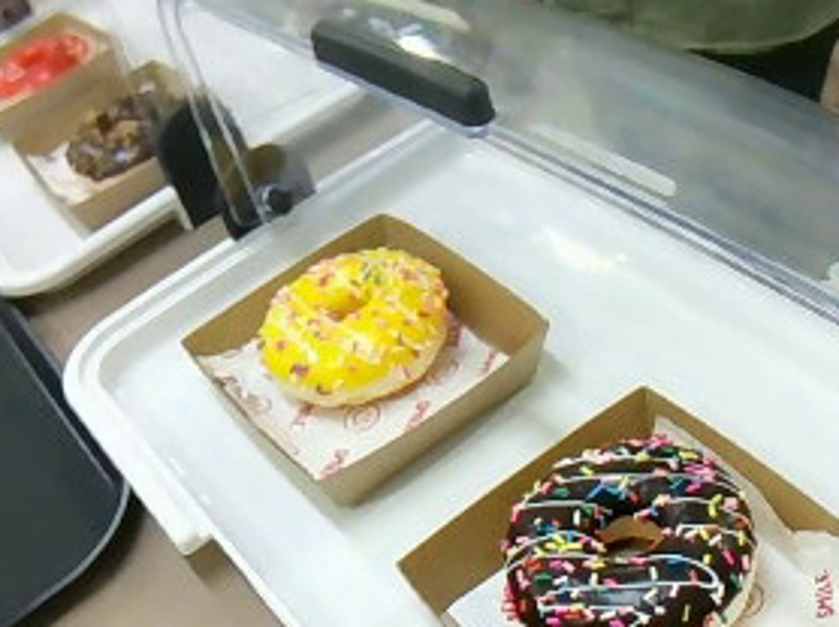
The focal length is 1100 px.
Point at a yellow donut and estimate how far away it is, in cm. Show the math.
Position in the image: (360, 324)
Edge pixels: (264, 327), (445, 327)
Apparent span = 445 - 264 = 181 px
Physical span ≈ 8.8 cm
Distance from the camera = focal length * physical span / apparent span = 1100 * 8.8 / 181 = 53.5 cm
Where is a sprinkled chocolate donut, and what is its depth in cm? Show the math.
Position in the image: (629, 550)
Edge pixels: (505, 547), (752, 547)
Apparent span = 752 - 505 = 247 px
Physical span ≈ 8.9 cm
Distance from the camera = focal length * physical span / apparent span = 1100 * 8.9 / 247 = 39.6 cm
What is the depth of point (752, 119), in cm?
31.2
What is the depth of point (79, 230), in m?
0.689
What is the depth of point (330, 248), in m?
0.555
